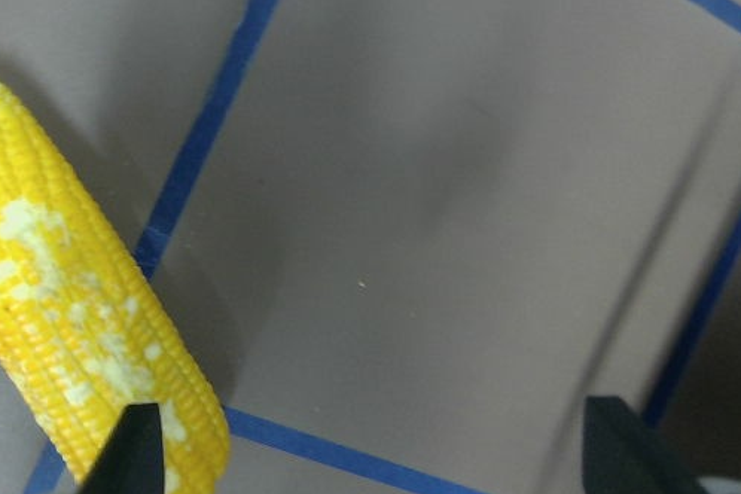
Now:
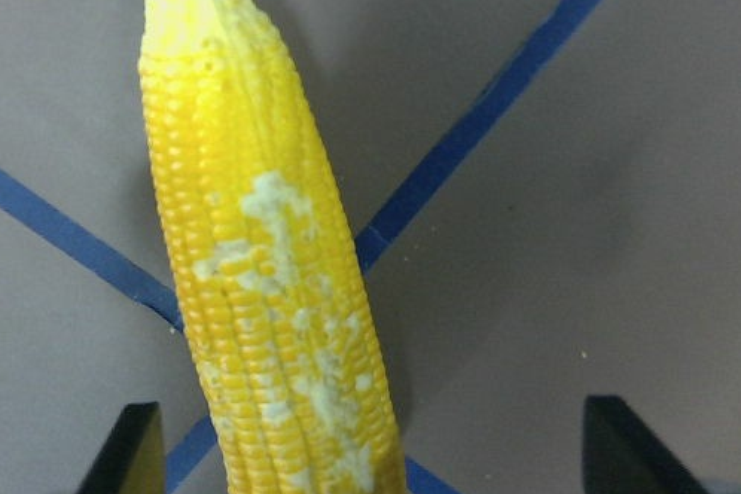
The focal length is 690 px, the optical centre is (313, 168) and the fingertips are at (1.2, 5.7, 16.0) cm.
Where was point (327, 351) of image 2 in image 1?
[108, 333]
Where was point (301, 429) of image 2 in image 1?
[105, 402]
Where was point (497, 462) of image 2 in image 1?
[320, 394]
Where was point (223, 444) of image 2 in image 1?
[51, 437]
